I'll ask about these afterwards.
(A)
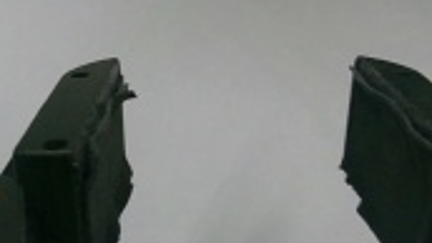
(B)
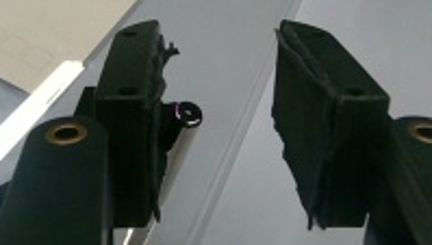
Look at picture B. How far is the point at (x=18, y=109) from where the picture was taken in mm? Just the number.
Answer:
160
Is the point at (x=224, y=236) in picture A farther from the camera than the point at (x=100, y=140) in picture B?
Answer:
yes
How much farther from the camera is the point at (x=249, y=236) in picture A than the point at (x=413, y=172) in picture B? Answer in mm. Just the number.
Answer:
91
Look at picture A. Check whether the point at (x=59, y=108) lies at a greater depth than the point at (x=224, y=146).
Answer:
no
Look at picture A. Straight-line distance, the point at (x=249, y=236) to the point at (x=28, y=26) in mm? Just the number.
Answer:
122
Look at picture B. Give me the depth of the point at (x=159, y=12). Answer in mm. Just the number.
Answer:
207
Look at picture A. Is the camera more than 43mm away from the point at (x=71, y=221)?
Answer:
yes
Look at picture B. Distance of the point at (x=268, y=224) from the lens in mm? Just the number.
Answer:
165
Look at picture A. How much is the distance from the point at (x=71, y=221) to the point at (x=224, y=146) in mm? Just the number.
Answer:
108
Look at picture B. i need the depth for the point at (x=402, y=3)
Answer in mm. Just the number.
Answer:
267
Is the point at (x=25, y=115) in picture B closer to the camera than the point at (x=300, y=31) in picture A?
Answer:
yes
